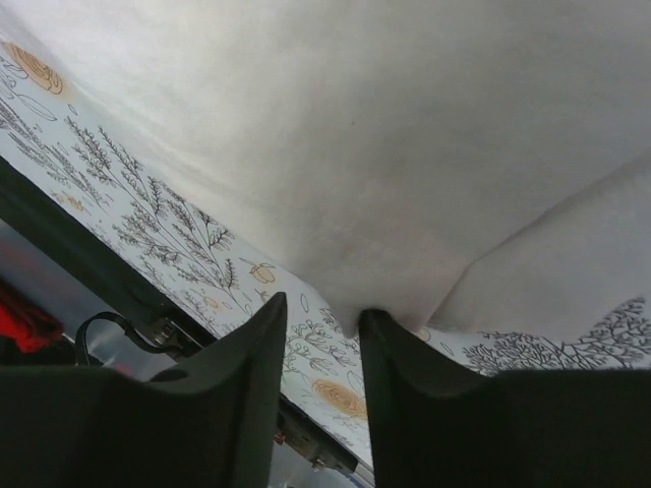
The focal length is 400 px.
(1) Which is the more faraway one, point column 157, row 329 or point column 139, row 86? Tell me briefly.
Solution: Point column 157, row 329, it's more distant.
(2) At what distance from the camera does point column 46, row 204 appear? Report lengths in meters. Tell me briefly.
Solution: It's 0.252 m away.
(3) Is point column 149, row 192 or is point column 608, row 150 the farther one from the camera? Tell me briefly.
Solution: Point column 149, row 192 is further.
(4) how far away is point column 410, row 57 from the camera in this shot
Report lengths in meters. Tell me briefly.
Solution: 0.070 m, roughly.
